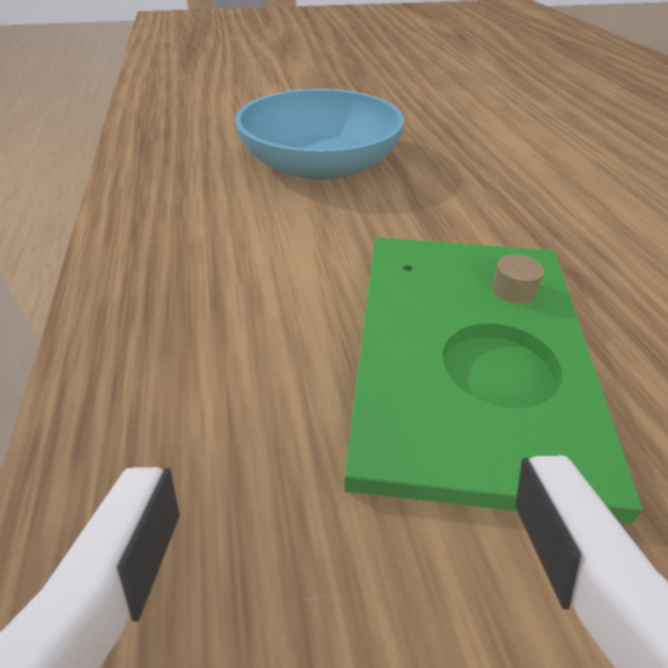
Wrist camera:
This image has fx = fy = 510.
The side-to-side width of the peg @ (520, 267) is 2 centimetres.
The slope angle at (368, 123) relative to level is 50°.
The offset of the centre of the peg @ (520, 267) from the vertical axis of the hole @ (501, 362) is 5 centimetres.
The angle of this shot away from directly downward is 47°.
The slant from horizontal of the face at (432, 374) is 0°.
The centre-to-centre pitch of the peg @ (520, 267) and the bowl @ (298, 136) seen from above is 18 centimetres.
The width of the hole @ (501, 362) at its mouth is 5 centimetres.
